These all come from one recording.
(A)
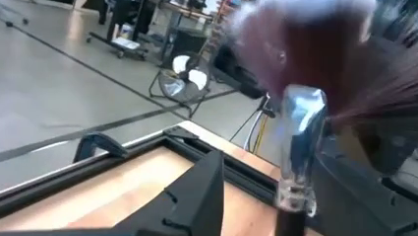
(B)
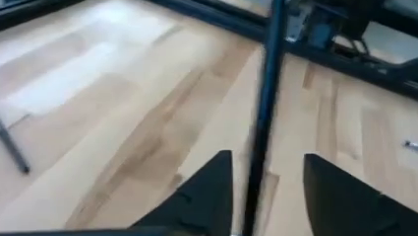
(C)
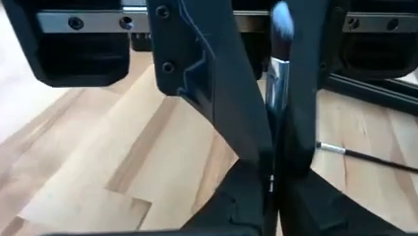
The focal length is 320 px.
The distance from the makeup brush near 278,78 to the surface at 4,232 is 9.4in.
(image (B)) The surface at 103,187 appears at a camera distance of 10.1in.
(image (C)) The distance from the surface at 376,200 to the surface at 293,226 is 11.5in.
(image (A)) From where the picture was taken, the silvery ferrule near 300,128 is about 3.8in away.
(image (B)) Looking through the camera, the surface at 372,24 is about 28.6in away.
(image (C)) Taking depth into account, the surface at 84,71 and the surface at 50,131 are 7.7in apart.
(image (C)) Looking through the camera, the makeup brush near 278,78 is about 3.7in away.
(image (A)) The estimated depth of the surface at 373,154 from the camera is 5.3in.
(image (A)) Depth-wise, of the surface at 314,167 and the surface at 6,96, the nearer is the surface at 314,167.
